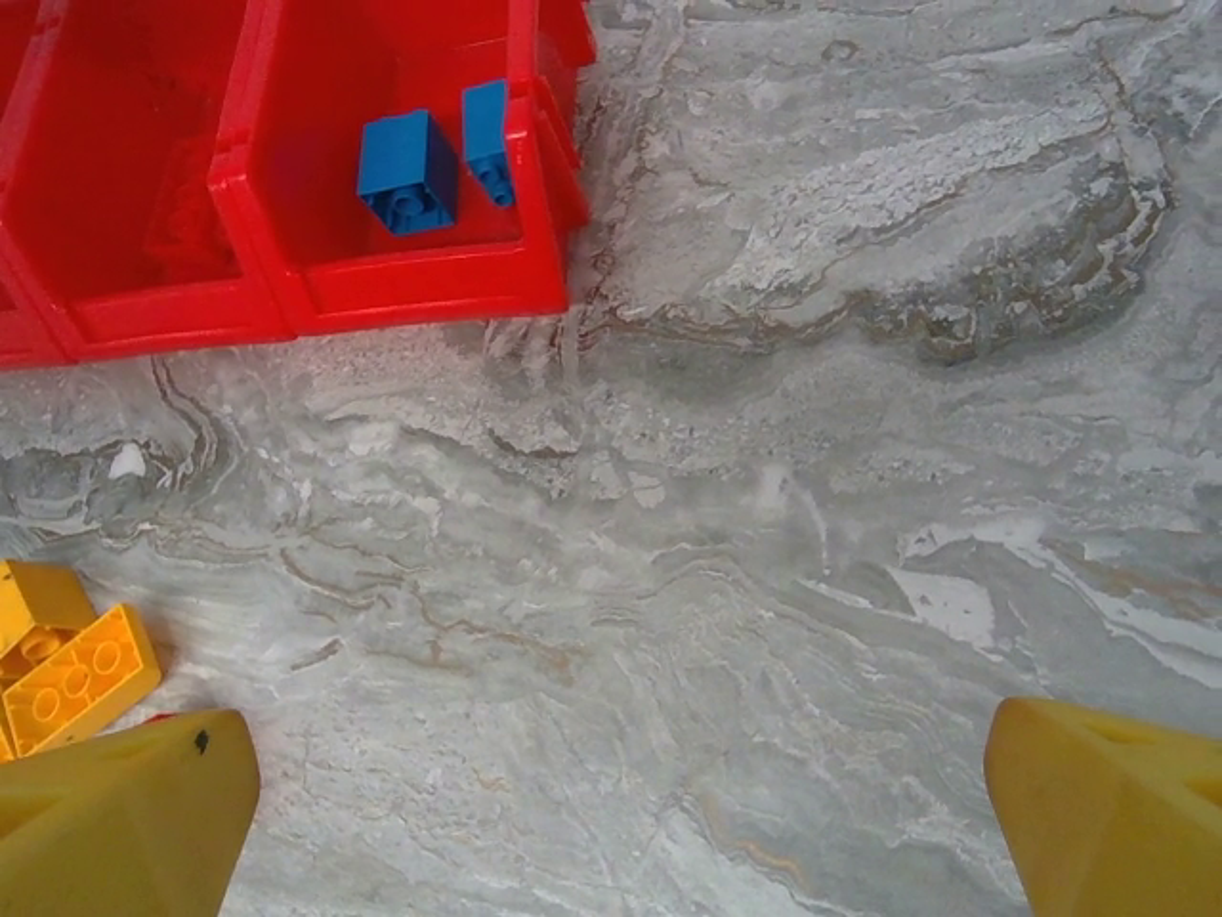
**Question:** Can I get the width of the orange lego @ column 104, row 669? Reply in plain English.
**Answer:** Maybe 0.036 m.

**Question:** how long is the orange lego @ column 104, row 669
Reply in plain English.
**Answer:** Looks like 0.067 m.

**Question:** How far does the orange lego @ column 104, row 669 sit from the small blue lego @ column 409, row 163? Reply in plain English.
**Answer:** Looks like 0.243 m.

